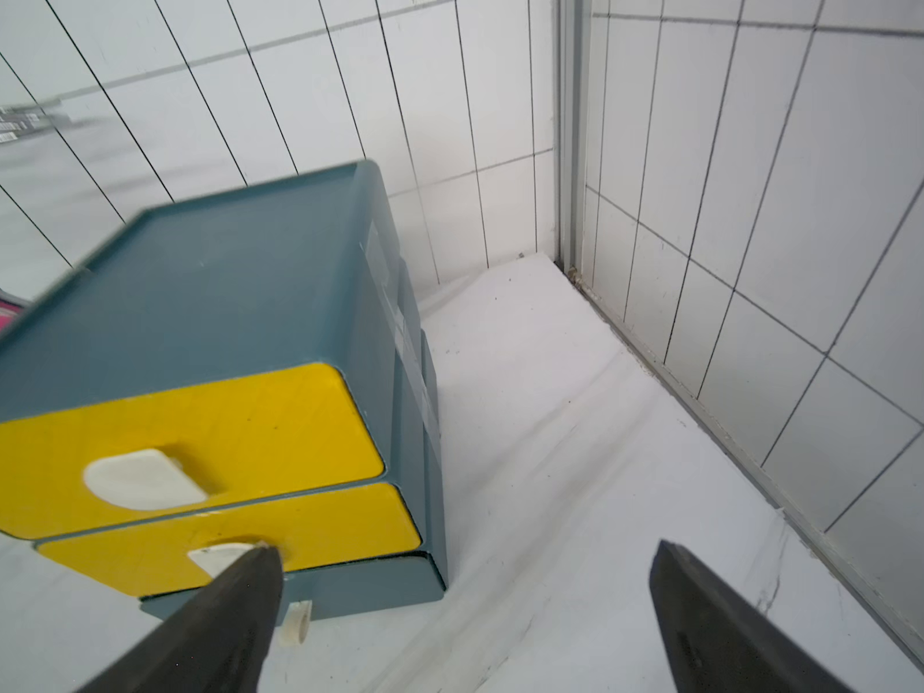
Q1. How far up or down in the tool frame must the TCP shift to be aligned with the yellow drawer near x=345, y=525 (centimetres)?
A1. Down: 8.3 centimetres.

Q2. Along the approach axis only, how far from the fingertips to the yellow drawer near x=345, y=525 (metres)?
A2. 0.081 metres.

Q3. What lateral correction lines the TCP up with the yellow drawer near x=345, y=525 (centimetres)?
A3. Left: 6.5 centimetres.

